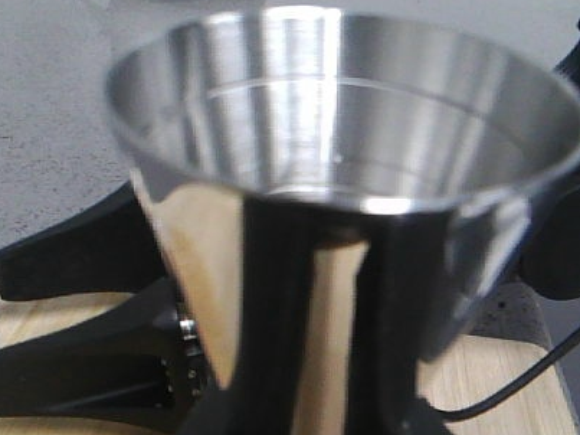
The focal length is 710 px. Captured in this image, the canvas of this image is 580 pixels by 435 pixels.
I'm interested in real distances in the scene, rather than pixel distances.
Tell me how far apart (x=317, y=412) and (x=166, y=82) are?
0.050 metres

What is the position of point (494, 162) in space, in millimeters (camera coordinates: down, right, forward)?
(-8, 31, 106)

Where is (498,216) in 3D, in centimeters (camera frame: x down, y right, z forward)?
(0.0, 2.0, 6.7)

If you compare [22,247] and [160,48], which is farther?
[22,247]

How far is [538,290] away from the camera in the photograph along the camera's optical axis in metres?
0.285

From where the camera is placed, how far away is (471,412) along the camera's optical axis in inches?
10.83

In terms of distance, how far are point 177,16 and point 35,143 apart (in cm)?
37.7

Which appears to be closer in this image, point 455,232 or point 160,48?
point 455,232

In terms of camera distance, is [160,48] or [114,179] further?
[114,179]

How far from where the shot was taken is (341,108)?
0.379 ft

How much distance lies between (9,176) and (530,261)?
0.330 meters

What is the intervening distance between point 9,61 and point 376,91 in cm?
60.5

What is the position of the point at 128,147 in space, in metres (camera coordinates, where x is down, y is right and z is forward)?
(-0.007, -0.017, 0.074)

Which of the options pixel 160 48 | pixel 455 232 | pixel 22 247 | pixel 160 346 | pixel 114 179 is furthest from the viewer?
pixel 114 179

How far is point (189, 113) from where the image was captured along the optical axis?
0.103 metres

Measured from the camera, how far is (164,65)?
0.325 ft

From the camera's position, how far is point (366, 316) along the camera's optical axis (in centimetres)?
6.7

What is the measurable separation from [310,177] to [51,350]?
148 mm

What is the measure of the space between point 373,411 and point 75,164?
1.429 feet

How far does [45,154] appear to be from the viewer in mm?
490

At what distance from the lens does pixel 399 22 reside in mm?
110

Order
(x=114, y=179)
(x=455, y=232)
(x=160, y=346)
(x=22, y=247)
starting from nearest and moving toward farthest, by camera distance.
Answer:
(x=455, y=232) → (x=160, y=346) → (x=22, y=247) → (x=114, y=179)

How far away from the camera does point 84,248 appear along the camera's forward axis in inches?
11.57
